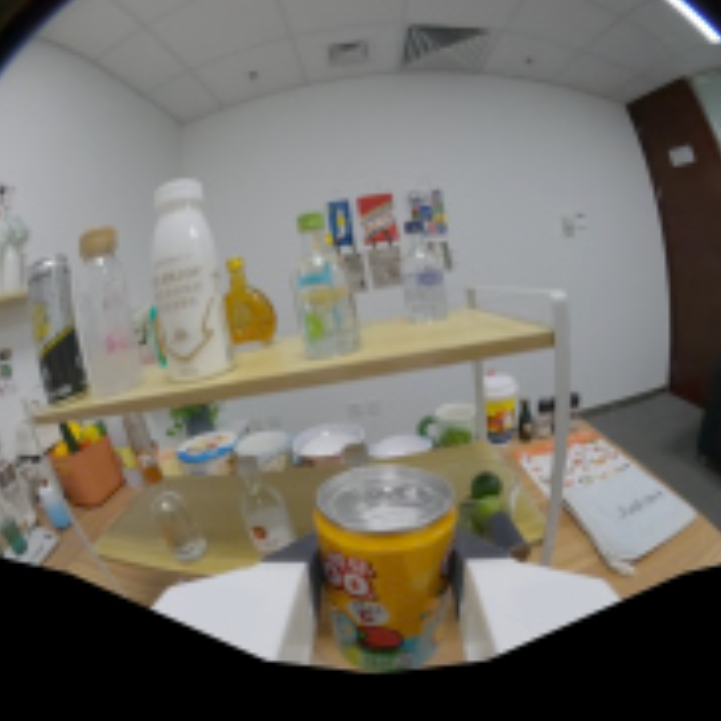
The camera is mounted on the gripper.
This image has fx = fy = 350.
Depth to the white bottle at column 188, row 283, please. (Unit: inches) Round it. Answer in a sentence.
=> From the viewpoint of this photo, the white bottle at column 188, row 283 is 8 in away.
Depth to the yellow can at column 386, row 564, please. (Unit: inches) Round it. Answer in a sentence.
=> From the viewpoint of this photo, the yellow can at column 386, row 564 is 3 in away.
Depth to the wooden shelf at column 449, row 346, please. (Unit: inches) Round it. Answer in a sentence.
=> From the viewpoint of this photo, the wooden shelf at column 449, row 346 is 8 in away.
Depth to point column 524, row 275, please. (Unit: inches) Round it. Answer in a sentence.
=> From the viewpoint of this photo, point column 524, row 275 is 77 in away.
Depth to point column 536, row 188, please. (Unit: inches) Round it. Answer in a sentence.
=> From the viewpoint of this photo, point column 536, row 188 is 72 in away.
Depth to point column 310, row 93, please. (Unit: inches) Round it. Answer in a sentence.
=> From the viewpoint of this photo, point column 310, row 93 is 68 in away.
